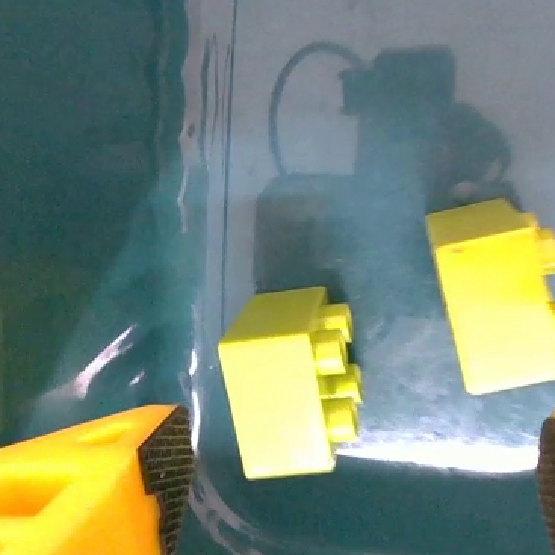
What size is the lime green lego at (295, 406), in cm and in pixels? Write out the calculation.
Real size ≈ 4.2 cm
Opposite edges: (278, 293), (306, 473)
Apparent size = √((306 - 278)² + (473 - 293)²) = 182 px
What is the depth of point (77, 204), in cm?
11.1
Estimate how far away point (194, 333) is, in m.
0.152
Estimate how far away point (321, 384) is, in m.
0.124
